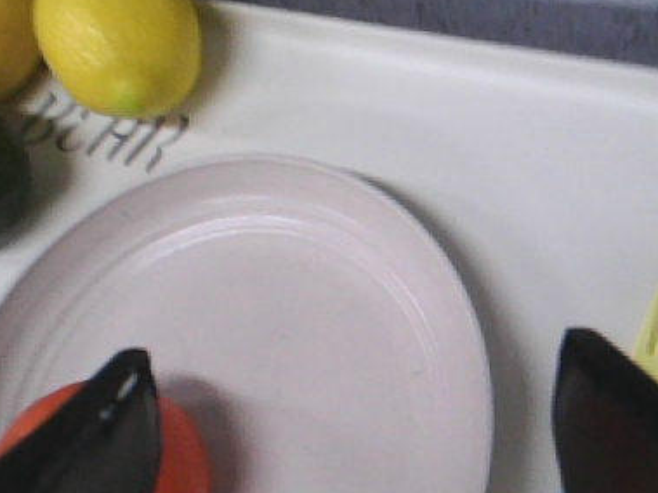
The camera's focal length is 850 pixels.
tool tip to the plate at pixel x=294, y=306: 8.2 inches
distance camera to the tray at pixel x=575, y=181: 12.5 inches
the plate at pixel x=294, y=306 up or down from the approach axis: down
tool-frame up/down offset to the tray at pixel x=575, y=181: down 1.7 inches
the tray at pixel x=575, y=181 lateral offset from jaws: right 3.1 inches
